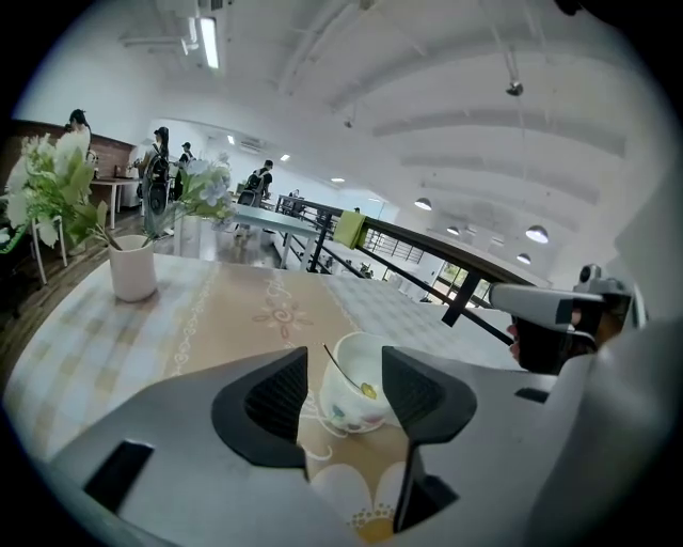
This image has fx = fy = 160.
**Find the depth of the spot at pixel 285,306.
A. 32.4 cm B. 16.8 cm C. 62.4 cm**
A

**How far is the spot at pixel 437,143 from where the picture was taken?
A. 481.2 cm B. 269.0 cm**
B

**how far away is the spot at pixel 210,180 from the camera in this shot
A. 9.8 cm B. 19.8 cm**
B

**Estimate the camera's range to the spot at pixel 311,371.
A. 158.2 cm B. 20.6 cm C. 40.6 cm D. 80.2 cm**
B

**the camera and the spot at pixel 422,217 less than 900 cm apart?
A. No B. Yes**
B

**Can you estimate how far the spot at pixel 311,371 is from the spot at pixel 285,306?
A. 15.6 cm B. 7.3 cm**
A

